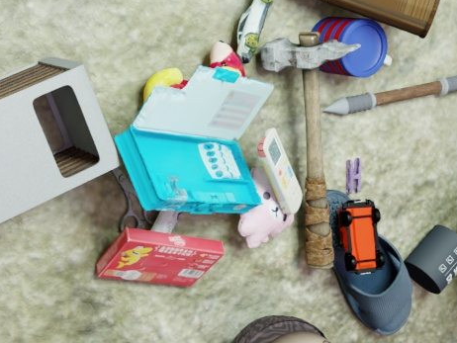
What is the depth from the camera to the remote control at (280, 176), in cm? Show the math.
Opposite edges: (264, 134), (296, 211)
Real span across the view ≈ 10.5 cm
Span in the image = √((296 − 264)² + (211 − 134)²) = 83 px
Focal length ≈ 910 px
Depth = focal length × real span / span in the image = 910 × 10.5 / 83 = 115.1 cm
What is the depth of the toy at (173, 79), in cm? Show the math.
Opposite edges: (143, 87), (244, 60)
Real span across the view ≈ 12.7 cm
Span in the image = √((244 − 143)² + (87 − 60)²) = 105 px
Depth = focal length × real span / span in the image = 910 × 12.7 / 105 = 110.1 cm
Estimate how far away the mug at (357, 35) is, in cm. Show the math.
Opposite edges: (311, 30), (384, 30)
Real span across the view ≈ 9.5 cm
Span in the image = 384 − 311 = 73 px
Depth = focal length × real span / span in the image = 910 × 9.5 / 73 = 118.4 cm
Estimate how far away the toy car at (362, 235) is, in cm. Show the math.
Opposite edges: (357, 200), (362, 272)
Real span across the view ≈ 9.7 cm
Span in the image = √((362 − 357)² + (272 − 200)²) = 72 px
Depth = focal length × real span / span in the image = 910 × 9.7 / 72 = 122.6 cm
